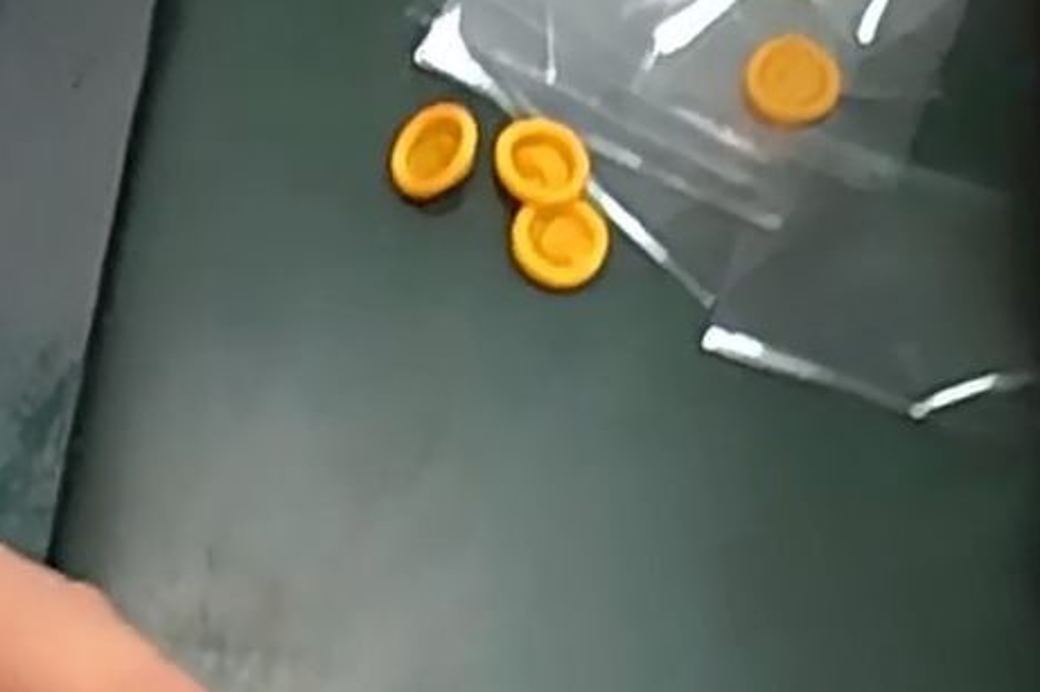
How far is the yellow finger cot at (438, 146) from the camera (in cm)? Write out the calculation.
Opposite edges: (433, 103), (433, 201)
True size ≈ 2.1 cm
Size in pixels = 201 − 103 = 98 px
Focal length ≈ 1580 px
Depth = focal length × true size ÷ size in pixels = 1580 × 2.1 ÷ 98 = 33.9 cm
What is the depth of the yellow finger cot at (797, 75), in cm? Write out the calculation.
Opposite edges: (741, 80), (842, 80)
True size ≈ 2.2 cm
Size in pixels = 842 − 741 = 101 px
Depth = focal length × true size ÷ size in pixels = 1580 × 2.2 ÷ 101 = 34.4 cm
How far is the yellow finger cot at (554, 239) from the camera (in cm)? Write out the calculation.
Opposite edges: (508, 244), (610, 244)
True size ≈ 2.2 cm
Size in pixels = 610 − 508 = 102 px
Depth = focal length × true size ÷ size in pixels = 1580 × 2.2 ÷ 102 = 34.1 cm
